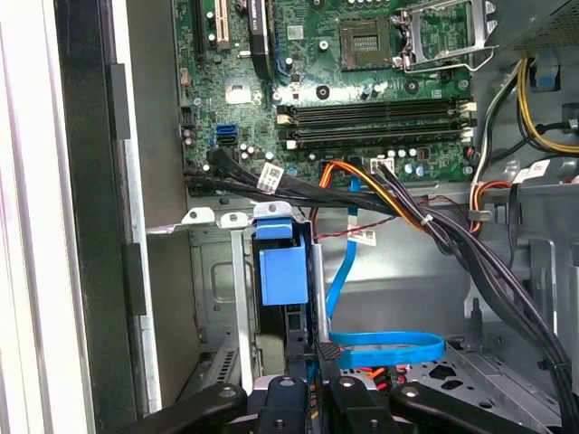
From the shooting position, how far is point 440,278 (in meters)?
0.325

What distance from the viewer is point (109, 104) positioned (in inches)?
5.80

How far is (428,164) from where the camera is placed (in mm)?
302

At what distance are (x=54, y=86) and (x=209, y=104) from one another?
0.535 feet

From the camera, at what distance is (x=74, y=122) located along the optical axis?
146mm

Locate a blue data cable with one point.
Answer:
(380, 348)

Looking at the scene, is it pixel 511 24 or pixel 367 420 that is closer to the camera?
pixel 367 420

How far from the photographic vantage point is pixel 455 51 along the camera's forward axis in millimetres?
284

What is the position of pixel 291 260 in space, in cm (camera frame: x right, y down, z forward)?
(0.2, 1.8, 16.5)

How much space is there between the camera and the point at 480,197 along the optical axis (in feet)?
0.939

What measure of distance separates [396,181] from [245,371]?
0.543ft

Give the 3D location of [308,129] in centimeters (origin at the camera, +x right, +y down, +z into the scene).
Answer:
(1.7, -7.5, 29.6)

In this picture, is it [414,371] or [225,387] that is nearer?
[225,387]

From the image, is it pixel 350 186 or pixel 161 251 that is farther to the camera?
pixel 350 186

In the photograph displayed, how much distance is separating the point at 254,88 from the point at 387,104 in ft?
0.366

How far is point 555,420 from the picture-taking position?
8.02 inches

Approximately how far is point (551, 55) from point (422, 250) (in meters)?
0.199

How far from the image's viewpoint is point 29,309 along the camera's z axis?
0.490 feet
